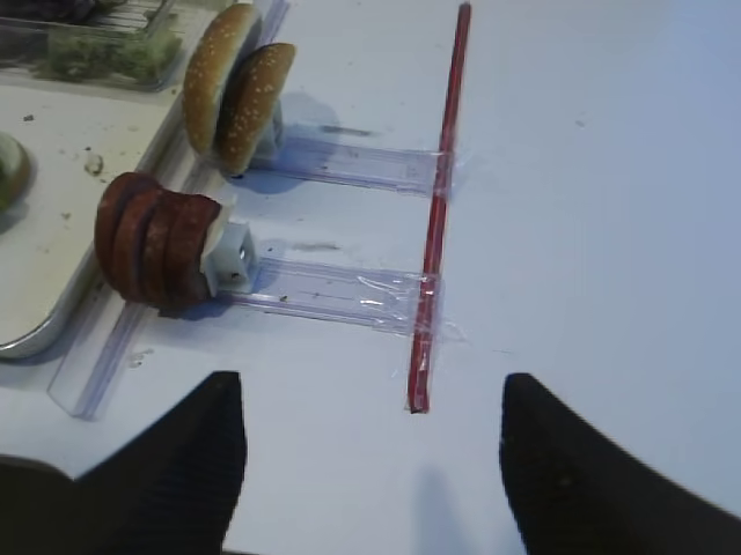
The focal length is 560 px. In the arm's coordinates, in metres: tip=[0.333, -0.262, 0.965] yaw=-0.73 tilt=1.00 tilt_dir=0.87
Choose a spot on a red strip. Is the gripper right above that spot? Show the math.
Red strip: at (418, 393)
Going straight down, the gripper lands at: (388, 552)
Gap right in the image ≈ 0.017 m
Gap up in the image ≈ 0.076 m
Image right, in the arm's axes = (cos(yaw), sin(yaw)) = (cos(-0.73), sin(-0.73)) = (0.745, -0.667)
Image up, in the arm's axes = (-sin(yaw), cos(yaw)) = (0.667, 0.745)
Move = gap right × image right + gap up × image up = 0.017 × (0.745, -0.667) + 0.076 × (0.667, 0.745) = (0.063, 0.045) m
New position = tip + move = (0.333, -0.262) + (0.063, 0.045) = (0.396, -0.217) m
Distance to move = √(0.063² + 0.045²) = 0.077 m
Lined up (within 0.02 m)? 0.077 ≥ 0.02, so no
